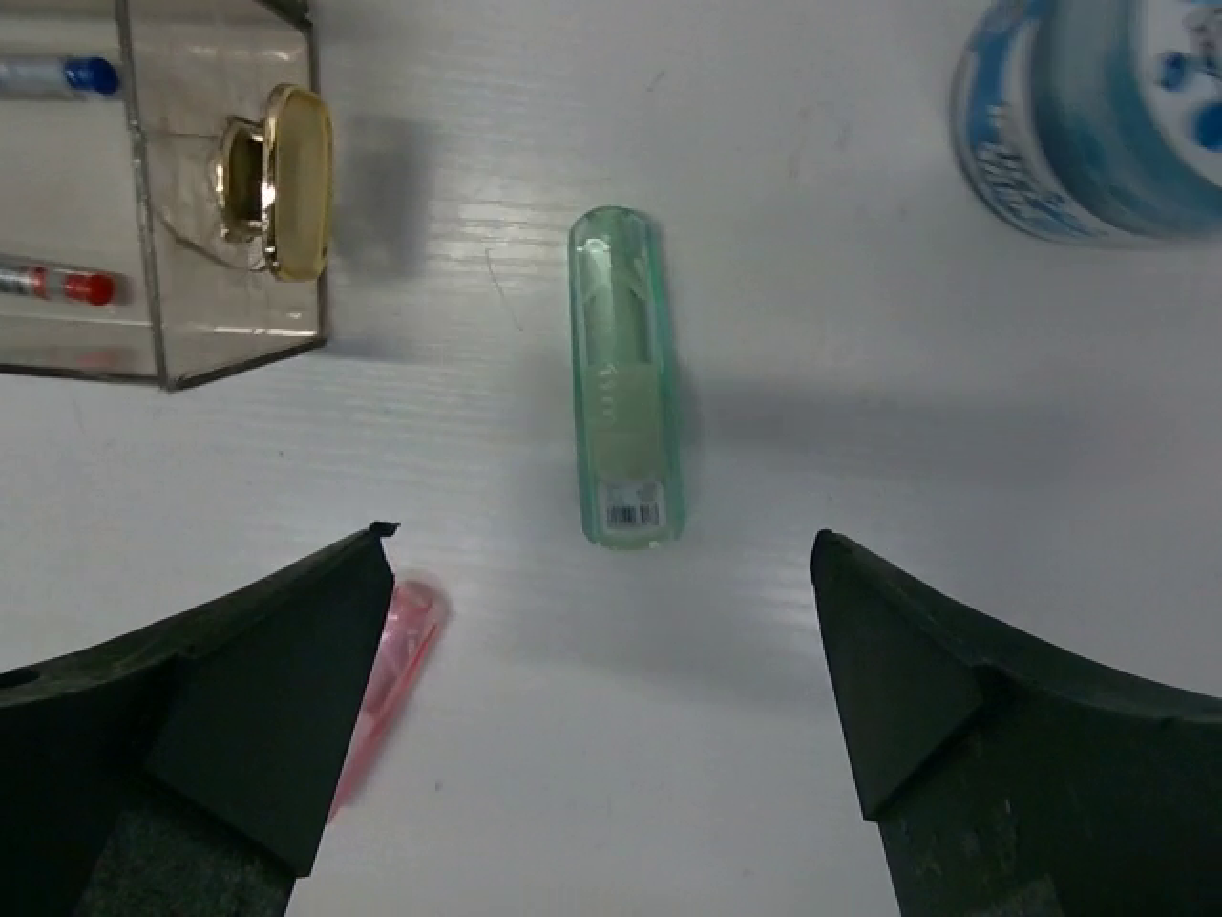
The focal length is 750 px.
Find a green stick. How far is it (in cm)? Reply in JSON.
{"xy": [623, 373], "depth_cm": 18.6}
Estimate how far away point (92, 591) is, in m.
0.225
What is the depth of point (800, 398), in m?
0.196
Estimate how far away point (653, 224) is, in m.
0.188
